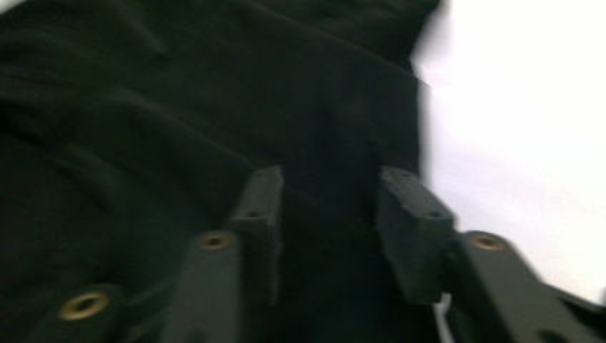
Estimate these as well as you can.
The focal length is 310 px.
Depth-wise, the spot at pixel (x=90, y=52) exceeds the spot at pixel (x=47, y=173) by 39 mm.
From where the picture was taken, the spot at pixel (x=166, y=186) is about 151 mm away.
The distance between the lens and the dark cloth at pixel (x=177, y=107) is 179 mm.
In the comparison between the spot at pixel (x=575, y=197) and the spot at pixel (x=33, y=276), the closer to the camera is the spot at pixel (x=33, y=276).
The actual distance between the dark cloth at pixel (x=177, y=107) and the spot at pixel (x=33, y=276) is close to 103 mm.
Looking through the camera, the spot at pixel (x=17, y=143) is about 173 mm away.
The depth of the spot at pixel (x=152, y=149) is 163 mm.
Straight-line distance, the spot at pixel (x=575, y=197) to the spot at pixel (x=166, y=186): 200 mm.
